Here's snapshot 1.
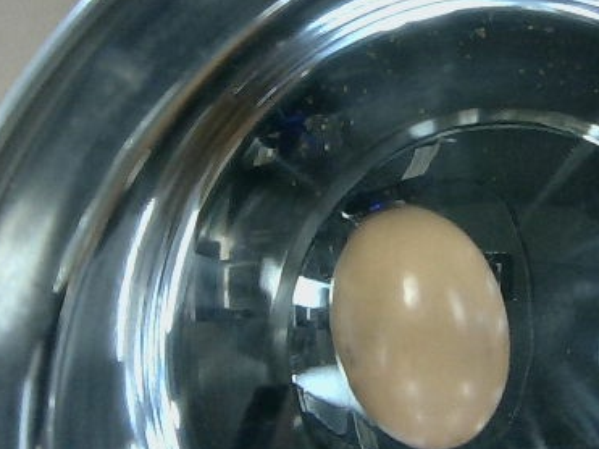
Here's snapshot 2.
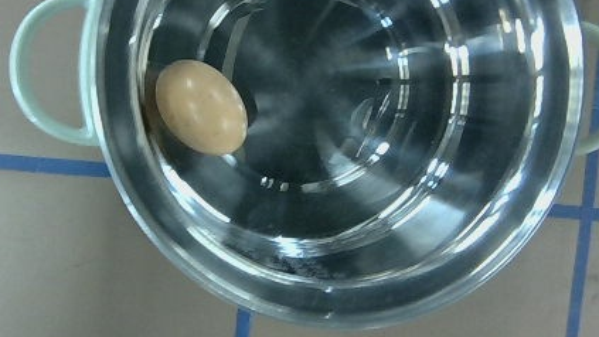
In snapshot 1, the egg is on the right.
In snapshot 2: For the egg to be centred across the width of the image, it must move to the right.
